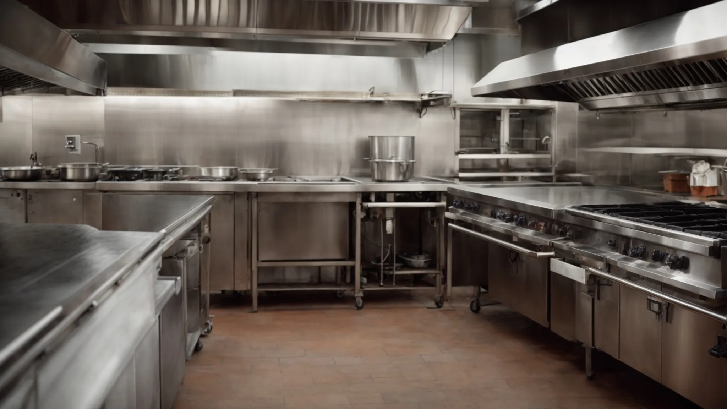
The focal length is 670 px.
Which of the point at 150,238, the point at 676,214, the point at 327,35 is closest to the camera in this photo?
the point at 150,238

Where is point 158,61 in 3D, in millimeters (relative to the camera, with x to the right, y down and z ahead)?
(-1778, -1240, 5797)

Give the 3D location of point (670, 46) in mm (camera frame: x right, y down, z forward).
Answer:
(1250, -645, 2730)

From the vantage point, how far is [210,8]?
208 inches

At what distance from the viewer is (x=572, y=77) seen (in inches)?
137

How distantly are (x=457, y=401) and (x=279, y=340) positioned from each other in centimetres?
143

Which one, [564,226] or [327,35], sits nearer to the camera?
[564,226]

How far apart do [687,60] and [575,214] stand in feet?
3.14

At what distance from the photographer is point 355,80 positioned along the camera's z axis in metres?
5.98

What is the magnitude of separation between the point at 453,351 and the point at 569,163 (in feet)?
9.08

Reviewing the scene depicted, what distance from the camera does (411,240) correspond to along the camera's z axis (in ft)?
19.5

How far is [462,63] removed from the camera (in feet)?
20.1

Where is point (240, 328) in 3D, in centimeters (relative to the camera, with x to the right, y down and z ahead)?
(-83, 84, 454)

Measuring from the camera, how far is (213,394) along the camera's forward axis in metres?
3.30

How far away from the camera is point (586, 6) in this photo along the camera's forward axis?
13.1 ft

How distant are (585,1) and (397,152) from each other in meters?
2.00

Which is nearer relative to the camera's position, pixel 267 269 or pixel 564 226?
pixel 564 226

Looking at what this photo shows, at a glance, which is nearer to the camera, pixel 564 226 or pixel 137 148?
pixel 564 226

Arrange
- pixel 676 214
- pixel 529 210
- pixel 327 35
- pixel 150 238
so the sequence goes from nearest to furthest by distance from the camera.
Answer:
pixel 150 238 < pixel 676 214 < pixel 529 210 < pixel 327 35

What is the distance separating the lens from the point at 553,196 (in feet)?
14.4

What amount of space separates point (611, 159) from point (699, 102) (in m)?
1.87

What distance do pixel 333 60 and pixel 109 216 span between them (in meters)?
3.03

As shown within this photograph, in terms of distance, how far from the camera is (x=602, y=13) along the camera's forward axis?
3.90 meters
